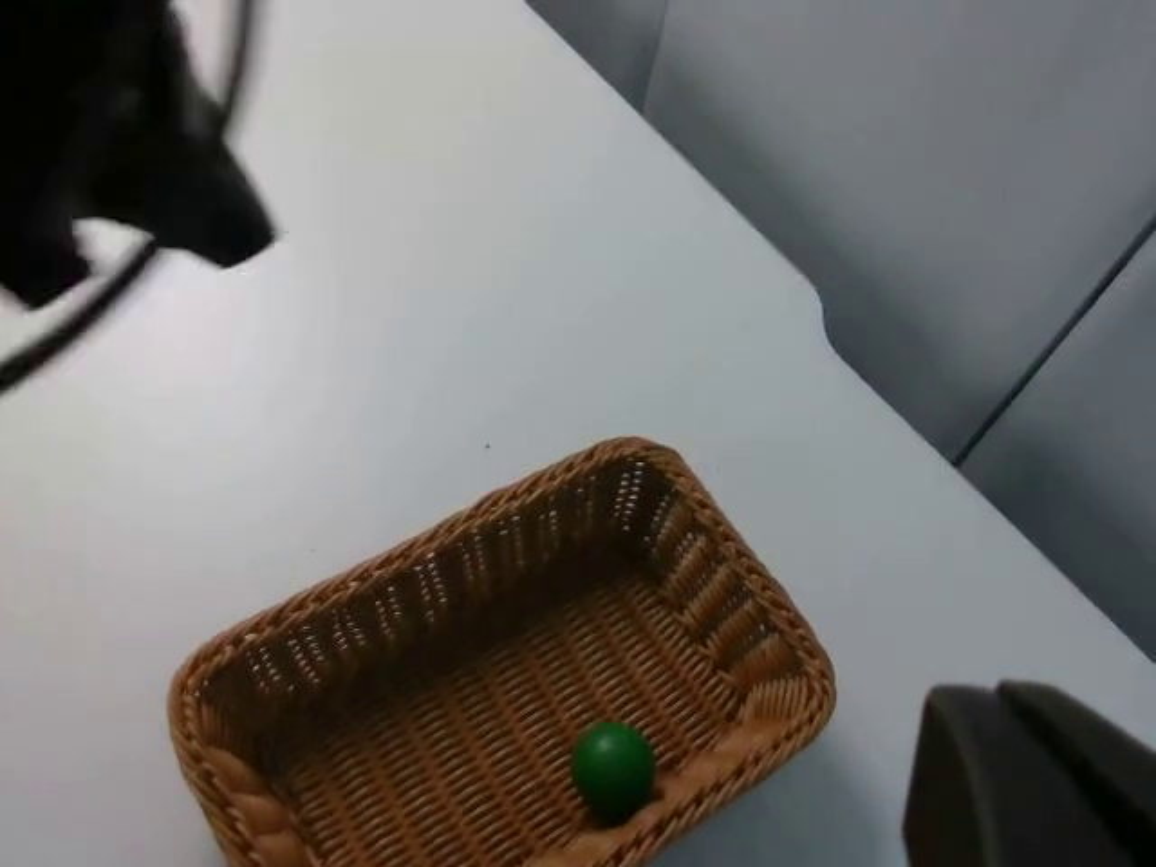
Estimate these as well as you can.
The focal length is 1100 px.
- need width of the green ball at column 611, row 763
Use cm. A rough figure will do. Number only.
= 4
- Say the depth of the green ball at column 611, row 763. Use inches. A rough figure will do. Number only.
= 21
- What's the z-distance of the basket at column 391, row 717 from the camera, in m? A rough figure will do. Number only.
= 0.58
